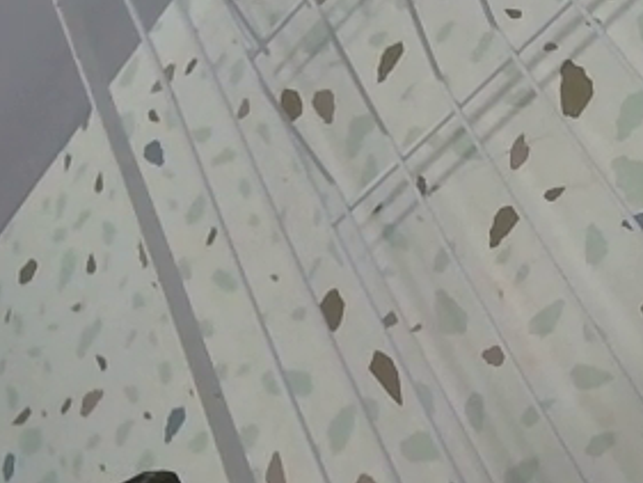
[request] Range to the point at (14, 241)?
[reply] Looks like 60.0 centimetres.
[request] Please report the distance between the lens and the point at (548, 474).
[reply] Estimated at 30.6 centimetres.
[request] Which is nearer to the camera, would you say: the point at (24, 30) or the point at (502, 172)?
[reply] The point at (502, 172) is the nearer one.
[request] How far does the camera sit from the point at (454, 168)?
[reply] Roughly 37.4 centimetres.
